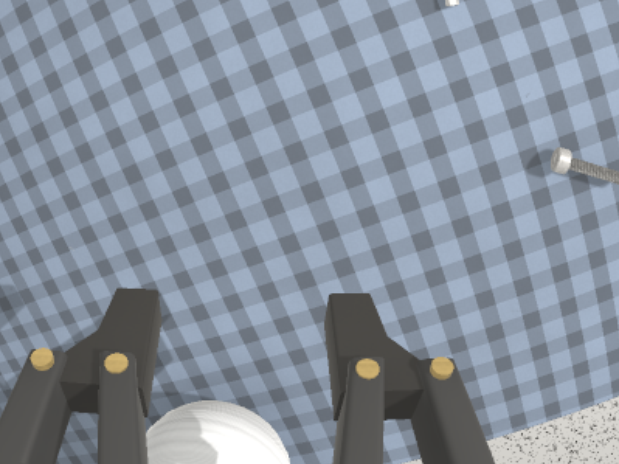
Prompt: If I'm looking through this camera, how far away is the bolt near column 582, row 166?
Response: 0.165 m.

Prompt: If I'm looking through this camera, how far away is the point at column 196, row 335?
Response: 0.207 m.

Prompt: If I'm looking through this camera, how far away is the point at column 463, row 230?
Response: 0.182 m.

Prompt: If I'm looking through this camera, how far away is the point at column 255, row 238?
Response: 0.191 m.

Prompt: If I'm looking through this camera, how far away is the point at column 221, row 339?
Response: 0.206 m.

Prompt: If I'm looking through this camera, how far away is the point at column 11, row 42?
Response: 0.177 m.

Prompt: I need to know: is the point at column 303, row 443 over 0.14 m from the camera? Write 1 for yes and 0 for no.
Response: 1

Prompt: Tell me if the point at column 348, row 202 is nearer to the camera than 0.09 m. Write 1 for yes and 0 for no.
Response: 0

